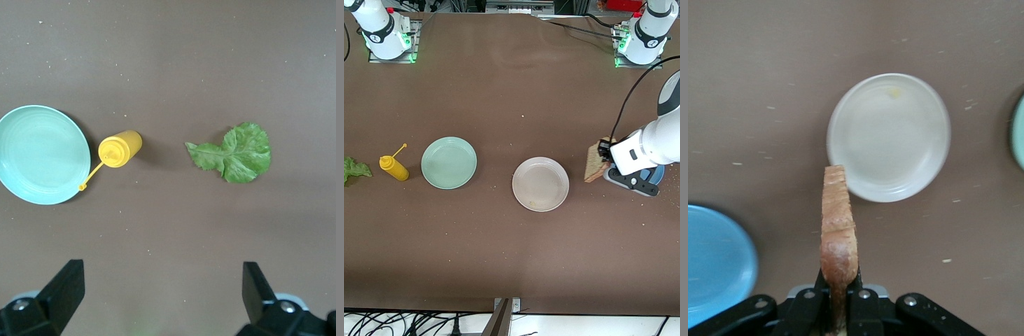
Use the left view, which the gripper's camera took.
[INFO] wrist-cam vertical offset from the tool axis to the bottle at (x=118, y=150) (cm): up 5.9
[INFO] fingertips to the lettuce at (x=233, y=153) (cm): 39.7
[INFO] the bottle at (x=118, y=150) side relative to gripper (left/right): left
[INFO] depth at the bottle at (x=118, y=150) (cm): 39.5
